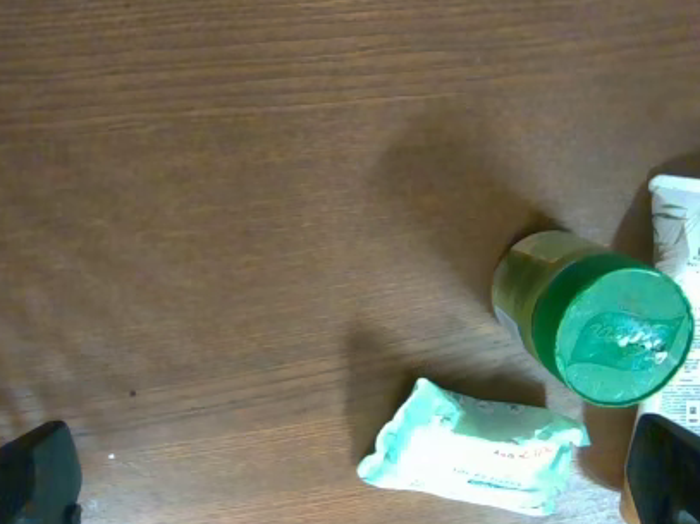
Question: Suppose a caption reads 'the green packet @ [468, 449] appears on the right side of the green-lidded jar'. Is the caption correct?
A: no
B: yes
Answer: A: no

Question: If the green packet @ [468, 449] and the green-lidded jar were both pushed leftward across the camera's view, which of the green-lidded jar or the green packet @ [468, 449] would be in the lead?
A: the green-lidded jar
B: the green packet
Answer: B: the green packet

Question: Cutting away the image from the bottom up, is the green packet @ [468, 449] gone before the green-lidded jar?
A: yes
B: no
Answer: A: yes

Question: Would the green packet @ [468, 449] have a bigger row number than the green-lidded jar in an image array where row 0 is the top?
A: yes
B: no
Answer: A: yes

